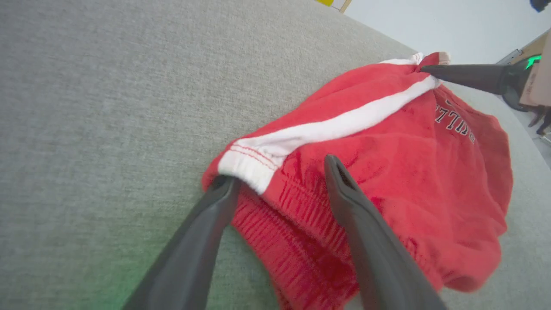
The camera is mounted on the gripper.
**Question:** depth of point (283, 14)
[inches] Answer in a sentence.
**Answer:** The camera is 7.8 inches from point (283, 14).

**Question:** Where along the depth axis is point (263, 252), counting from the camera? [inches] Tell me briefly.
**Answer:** Approximately 3.9 inches.

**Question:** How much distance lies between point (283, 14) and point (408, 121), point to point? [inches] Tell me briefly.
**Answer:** Best guess: 6.1 inches.

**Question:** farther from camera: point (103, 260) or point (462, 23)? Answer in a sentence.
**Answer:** Point (462, 23) is the more distant one.

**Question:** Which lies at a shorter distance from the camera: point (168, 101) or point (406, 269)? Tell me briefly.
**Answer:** Point (406, 269), by the look of it.

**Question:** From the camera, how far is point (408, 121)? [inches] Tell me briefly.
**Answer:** Approximately 7.6 inches.

